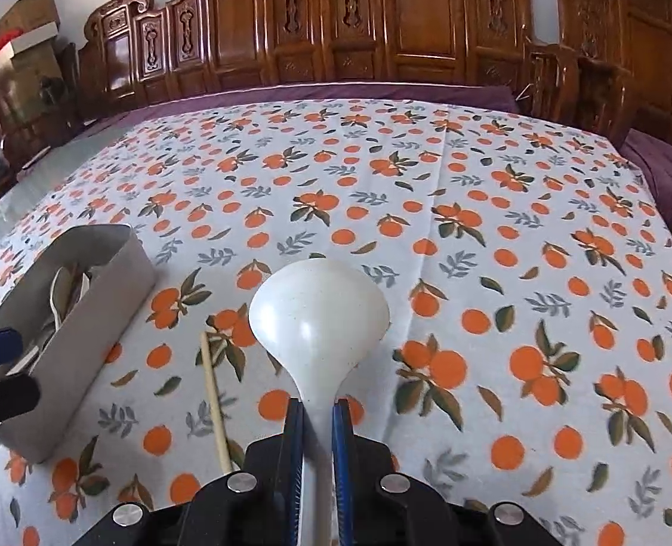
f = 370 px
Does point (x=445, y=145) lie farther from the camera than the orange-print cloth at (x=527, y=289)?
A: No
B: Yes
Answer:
B
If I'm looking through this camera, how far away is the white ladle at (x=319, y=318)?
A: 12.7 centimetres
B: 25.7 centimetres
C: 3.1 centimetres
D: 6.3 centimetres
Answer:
A
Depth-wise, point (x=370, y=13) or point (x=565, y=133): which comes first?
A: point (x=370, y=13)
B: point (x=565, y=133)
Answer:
B
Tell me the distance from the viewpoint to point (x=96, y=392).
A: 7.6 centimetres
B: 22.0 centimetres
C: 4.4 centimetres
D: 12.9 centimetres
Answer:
B
